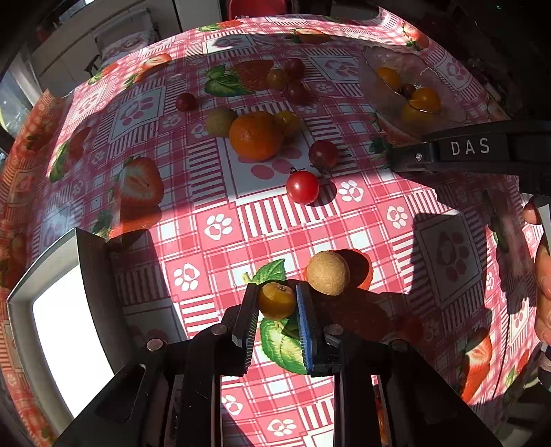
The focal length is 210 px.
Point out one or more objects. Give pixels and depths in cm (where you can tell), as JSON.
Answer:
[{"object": "orange", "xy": [256, 136], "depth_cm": 12.8}, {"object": "tan round fruit", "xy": [328, 273], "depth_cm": 11.5}, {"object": "small amber fruit", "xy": [277, 300], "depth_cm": 10.8}, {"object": "white tray", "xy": [65, 330]}, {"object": "red tomato", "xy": [302, 187], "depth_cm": 13.0}]

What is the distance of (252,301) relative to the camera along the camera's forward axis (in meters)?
0.100

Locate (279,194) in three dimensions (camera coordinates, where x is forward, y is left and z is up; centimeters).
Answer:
(14.7, -0.1, 2.8)

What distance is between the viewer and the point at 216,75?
18.8 centimetres

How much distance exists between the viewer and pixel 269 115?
0.435 feet

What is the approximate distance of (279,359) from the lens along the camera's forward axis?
117 mm

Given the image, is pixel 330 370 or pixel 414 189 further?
pixel 414 189

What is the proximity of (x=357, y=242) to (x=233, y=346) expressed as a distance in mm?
104

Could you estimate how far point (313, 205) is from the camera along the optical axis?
5.71 inches

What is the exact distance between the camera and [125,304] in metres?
0.122

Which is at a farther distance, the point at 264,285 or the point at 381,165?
the point at 381,165

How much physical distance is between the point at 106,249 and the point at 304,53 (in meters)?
0.316

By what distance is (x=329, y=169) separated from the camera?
14.4cm

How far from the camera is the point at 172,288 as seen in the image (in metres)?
0.128

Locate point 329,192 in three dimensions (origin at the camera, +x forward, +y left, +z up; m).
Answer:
(0.148, -0.037, 0.030)

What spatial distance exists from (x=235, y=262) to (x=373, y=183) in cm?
11.8

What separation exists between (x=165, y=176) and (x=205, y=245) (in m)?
0.070
